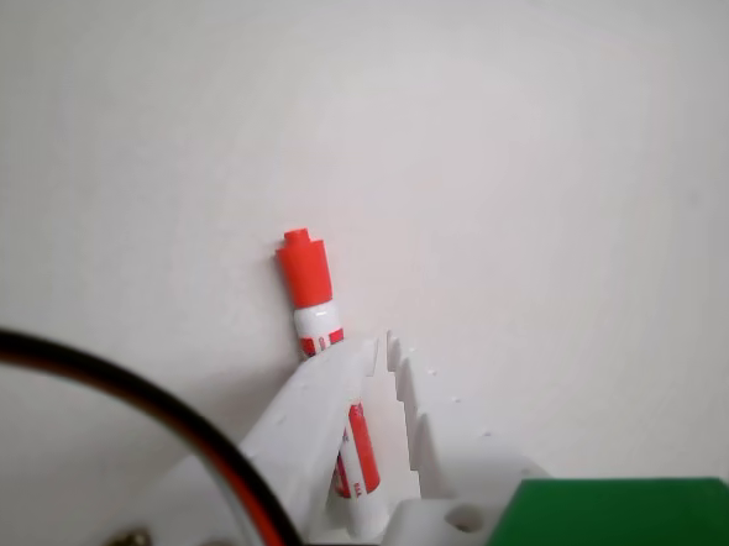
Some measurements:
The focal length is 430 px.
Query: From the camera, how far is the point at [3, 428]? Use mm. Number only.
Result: 171
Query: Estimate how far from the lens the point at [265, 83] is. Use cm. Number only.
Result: 17.9
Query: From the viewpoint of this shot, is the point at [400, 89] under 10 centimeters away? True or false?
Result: False.
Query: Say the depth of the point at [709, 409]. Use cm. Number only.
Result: 21.0
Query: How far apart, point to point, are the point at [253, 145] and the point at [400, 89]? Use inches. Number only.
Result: 2.6
